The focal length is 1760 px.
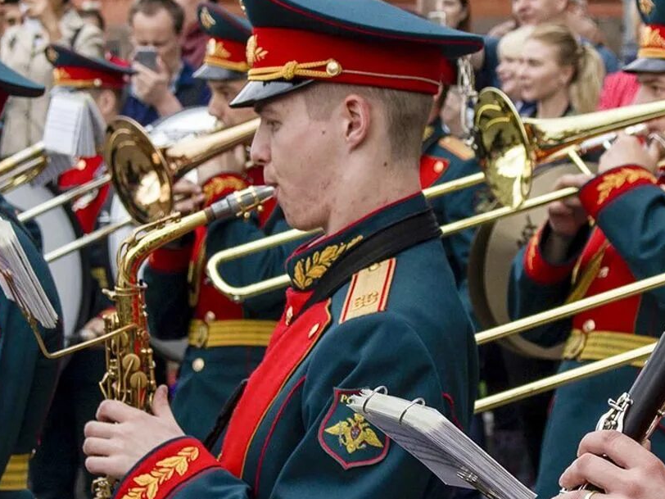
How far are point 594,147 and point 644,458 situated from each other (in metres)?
3.10

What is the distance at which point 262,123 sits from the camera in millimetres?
3303

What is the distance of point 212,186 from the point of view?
5787 millimetres

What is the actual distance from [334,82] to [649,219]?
158 cm

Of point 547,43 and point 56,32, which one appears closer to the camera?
point 547,43

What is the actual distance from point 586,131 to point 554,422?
80 centimetres

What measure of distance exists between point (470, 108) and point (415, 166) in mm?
3452

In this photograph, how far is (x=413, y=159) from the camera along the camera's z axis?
3.29 metres

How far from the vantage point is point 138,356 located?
12.1 feet

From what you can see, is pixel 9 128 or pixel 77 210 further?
pixel 9 128

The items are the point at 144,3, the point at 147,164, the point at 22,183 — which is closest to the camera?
the point at 147,164

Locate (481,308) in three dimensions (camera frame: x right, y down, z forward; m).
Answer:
(0.47, 0.19, 5.60)

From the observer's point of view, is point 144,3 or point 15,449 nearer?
point 15,449

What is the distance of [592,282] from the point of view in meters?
4.88

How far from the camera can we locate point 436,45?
3.26 metres

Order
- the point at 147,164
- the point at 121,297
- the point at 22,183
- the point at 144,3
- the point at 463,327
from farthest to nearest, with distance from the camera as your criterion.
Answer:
the point at 144,3, the point at 22,183, the point at 147,164, the point at 121,297, the point at 463,327

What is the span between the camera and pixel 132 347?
146 inches

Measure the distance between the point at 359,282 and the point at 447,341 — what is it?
197mm

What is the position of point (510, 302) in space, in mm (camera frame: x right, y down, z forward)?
(526, 158, 5183)

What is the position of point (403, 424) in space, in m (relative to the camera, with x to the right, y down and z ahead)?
(0.09, 0.23, 2.31)

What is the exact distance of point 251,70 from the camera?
3.33 m

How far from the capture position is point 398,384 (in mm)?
2934

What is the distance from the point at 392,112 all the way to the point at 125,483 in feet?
2.71
